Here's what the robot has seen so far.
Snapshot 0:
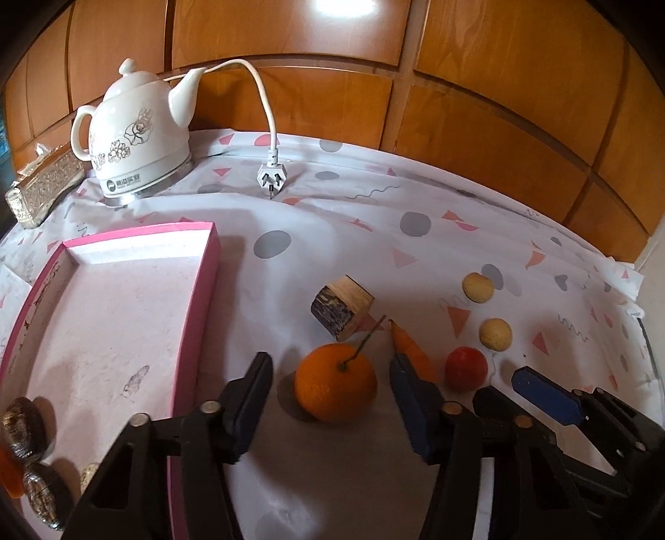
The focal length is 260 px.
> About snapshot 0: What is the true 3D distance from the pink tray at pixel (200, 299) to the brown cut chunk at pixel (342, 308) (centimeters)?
8.3 cm.
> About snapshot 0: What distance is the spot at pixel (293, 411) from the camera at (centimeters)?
12.3 cm.
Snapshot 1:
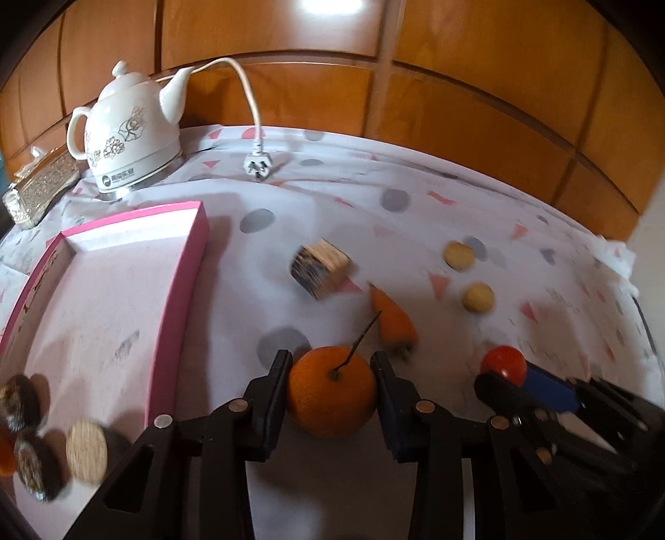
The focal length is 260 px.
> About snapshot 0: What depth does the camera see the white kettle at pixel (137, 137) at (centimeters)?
19.2 cm.
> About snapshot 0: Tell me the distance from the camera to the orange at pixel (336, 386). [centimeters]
10.7 cm.
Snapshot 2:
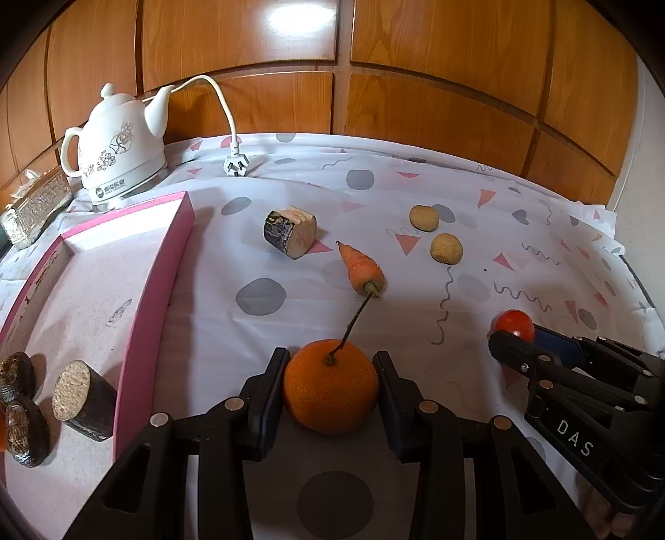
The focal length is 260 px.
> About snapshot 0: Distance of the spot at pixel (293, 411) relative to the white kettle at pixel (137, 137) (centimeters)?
32.1 cm.
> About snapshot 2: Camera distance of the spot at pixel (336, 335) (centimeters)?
13.7 cm.
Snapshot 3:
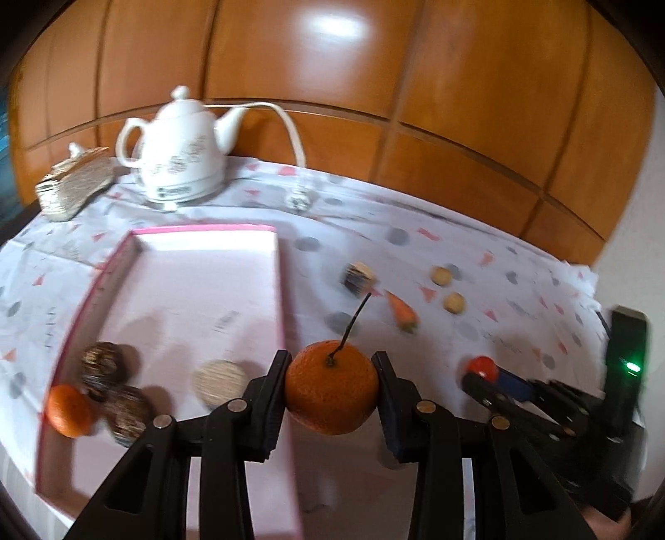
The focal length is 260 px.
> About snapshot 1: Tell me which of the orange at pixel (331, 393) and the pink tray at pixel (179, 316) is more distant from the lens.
The pink tray.
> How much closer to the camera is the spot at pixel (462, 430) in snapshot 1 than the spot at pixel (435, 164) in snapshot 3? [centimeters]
36.3 cm.
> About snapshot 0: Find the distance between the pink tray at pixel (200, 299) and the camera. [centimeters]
13.6 cm.
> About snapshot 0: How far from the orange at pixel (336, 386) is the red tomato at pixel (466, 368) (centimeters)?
8.5 cm.
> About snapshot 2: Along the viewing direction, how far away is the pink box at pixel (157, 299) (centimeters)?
12.2 cm.
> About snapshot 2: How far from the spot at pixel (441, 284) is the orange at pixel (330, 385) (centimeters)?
12.7 cm.
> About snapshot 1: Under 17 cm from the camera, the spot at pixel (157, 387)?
Yep.
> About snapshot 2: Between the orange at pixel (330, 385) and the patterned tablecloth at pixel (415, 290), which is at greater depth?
The patterned tablecloth.
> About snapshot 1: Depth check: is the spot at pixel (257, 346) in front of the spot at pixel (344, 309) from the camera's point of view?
Yep.
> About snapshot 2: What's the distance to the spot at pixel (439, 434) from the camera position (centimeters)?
6.1 cm.
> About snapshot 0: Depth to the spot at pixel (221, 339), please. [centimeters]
14.2 cm.
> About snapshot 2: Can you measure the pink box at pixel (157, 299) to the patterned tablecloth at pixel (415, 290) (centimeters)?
16.5 cm.
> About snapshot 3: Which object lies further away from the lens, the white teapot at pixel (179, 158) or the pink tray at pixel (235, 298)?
The white teapot.
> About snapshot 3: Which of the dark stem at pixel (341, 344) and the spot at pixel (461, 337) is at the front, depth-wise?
The dark stem at pixel (341, 344).
